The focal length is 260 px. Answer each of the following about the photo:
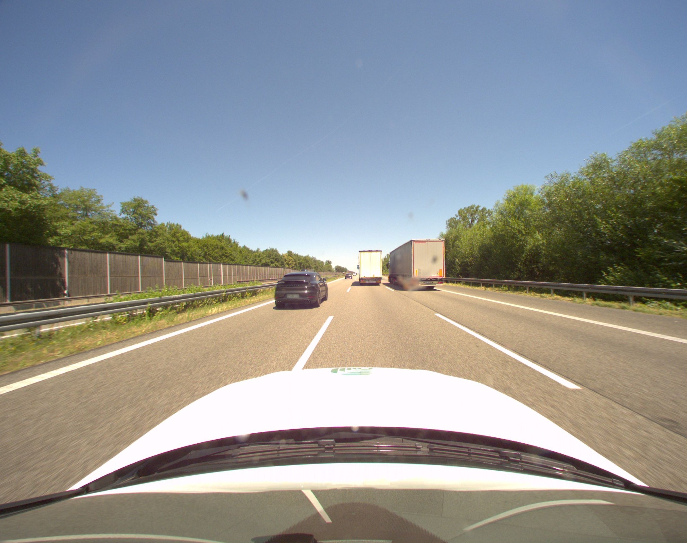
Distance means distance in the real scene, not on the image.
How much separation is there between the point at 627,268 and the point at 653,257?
929 millimetres

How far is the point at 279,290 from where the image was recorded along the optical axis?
29.8 ft

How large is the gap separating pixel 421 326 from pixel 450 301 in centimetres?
634

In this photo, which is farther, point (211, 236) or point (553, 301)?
point (211, 236)

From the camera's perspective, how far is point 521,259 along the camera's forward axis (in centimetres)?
2246

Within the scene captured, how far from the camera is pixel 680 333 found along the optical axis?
5617mm

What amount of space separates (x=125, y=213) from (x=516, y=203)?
45.9 meters

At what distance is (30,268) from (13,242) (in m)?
2.29

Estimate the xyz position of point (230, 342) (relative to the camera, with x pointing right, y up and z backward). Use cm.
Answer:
(-272, -166, -592)

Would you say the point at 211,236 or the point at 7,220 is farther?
the point at 211,236

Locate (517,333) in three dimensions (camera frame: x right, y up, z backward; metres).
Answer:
(3.98, -1.47, -6.05)

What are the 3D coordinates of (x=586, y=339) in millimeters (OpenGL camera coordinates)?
(4946, -1431, -5343)

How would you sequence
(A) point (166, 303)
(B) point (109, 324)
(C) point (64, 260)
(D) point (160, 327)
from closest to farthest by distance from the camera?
(D) point (160, 327)
(B) point (109, 324)
(A) point (166, 303)
(C) point (64, 260)

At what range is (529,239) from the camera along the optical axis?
21.1 metres

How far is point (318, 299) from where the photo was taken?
12.1m

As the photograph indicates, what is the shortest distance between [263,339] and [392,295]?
450 inches

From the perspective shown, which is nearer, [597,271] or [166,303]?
[166,303]

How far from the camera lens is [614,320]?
7.19 metres

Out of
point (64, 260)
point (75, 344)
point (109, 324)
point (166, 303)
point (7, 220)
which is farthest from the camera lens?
point (64, 260)

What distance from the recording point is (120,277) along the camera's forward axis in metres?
29.9

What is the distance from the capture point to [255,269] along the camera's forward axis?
2631 inches

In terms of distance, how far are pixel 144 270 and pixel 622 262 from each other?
4532 cm

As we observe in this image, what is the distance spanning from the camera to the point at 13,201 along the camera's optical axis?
18.9 metres
